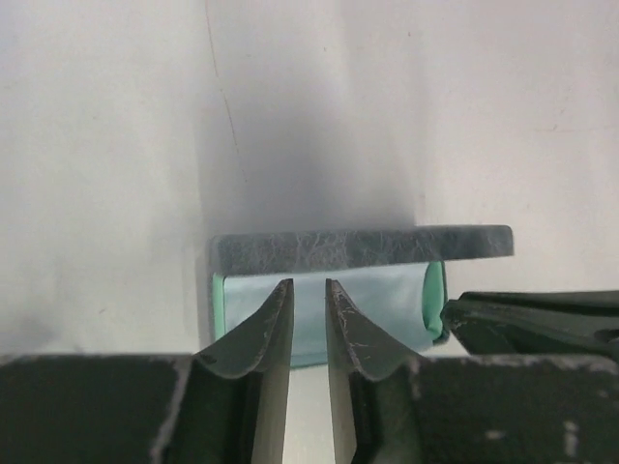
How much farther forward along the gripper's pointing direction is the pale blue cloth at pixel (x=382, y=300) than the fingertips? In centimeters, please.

5.2

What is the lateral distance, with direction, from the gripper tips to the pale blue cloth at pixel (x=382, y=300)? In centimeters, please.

right by 5.1

